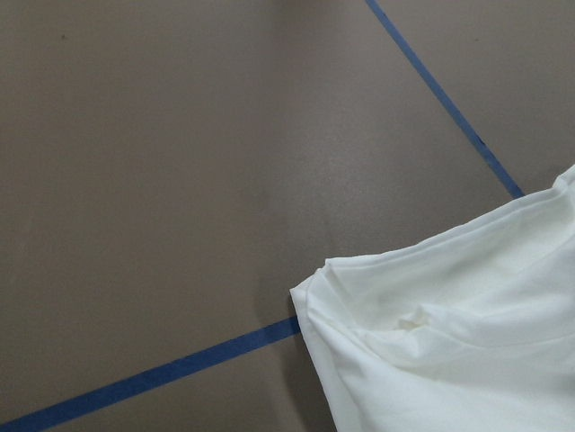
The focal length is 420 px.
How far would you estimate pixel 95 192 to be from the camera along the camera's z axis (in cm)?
27.5

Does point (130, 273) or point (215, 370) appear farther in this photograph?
point (130, 273)

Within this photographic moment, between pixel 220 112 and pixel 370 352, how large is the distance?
7.92 inches

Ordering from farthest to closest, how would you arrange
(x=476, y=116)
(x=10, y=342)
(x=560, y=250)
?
(x=476, y=116)
(x=560, y=250)
(x=10, y=342)

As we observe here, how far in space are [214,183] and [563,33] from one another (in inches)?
14.81

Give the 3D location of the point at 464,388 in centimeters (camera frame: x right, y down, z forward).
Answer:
(9.8, 9.5, 23.3)

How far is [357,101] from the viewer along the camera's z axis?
13.22 inches

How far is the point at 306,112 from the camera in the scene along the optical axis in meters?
0.325

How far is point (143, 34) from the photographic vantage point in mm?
352

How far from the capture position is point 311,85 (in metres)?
0.340

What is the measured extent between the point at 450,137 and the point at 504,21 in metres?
0.175

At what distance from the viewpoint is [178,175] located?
11.31 inches

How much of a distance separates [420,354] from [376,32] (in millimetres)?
284

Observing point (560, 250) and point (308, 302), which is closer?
point (308, 302)

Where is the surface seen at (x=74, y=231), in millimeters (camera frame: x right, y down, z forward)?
(-133, 8, 261)

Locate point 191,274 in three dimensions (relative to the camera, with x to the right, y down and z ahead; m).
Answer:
(-0.058, 0.034, 0.253)

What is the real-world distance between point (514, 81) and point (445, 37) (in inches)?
2.92

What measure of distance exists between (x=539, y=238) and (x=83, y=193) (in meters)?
0.308

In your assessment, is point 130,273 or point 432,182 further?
point 432,182

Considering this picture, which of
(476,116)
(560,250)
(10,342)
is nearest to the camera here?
(10,342)

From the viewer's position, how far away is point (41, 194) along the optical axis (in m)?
0.271

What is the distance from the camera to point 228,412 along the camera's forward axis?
0.715 feet

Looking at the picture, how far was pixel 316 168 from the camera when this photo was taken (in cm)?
30.0
